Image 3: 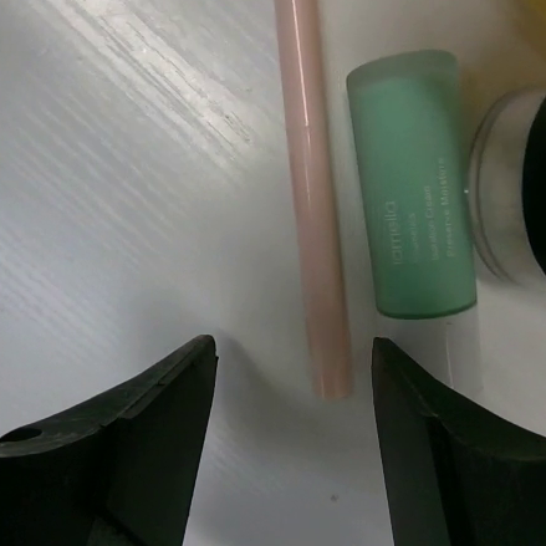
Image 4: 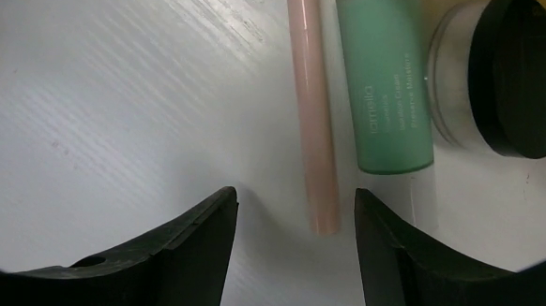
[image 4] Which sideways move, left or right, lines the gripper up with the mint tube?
right

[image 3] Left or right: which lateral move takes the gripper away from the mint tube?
left

